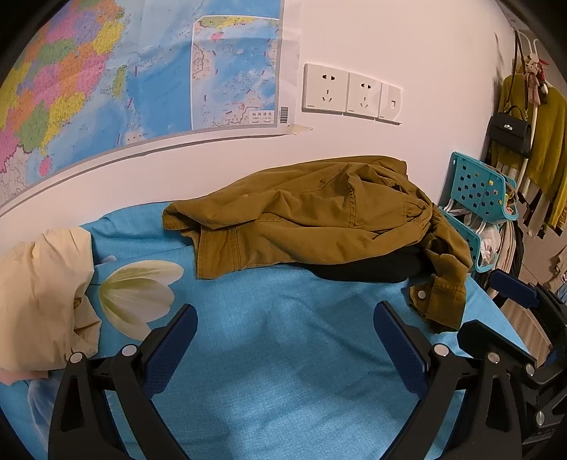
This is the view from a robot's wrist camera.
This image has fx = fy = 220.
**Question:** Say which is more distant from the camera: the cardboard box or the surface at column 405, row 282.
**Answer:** No cardboard box in view, so I can't say.

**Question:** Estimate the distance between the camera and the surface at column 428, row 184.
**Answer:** 44.2 cm

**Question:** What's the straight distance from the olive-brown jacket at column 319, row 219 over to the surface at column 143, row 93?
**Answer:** 24.0 cm

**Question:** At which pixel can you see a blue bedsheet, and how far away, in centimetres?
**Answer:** column 283, row 354, 14.8 cm

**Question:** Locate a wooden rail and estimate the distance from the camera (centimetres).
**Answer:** This image doesn't seem to have a wooden rail in it.

